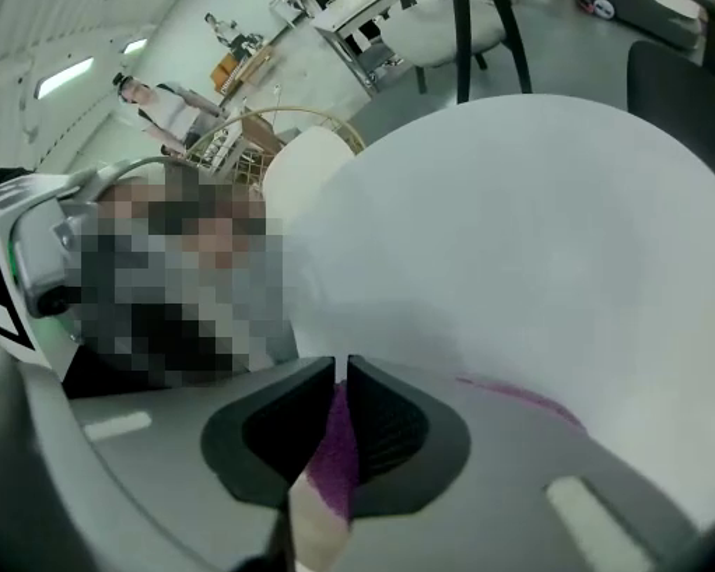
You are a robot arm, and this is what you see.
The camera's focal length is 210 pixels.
Report the depth value at the point at (470, 189).
[A] 41.4cm
[B] 6.8cm
[C] 22.7cm
[D] 12.4cm
[D]
hey which is further back, the point at (539, 286) or the point at (489, 83)
[A] the point at (489, 83)
[B] the point at (539, 286)
[A]
What's the camera's distance to the point at (392, 420)?
[A] 15.1cm
[B] 7.9cm
[B]
From the camera, how far is the point at (532, 279)?
[A] 21.8cm
[B] 10.5cm
[C] 5.0cm
[B]
How much more distant from the viewpoint is the point at (322, 193) than the point at (507, 193)?
[A] 4.3cm
[B] 8.6cm
[C] 6.1cm
[B]
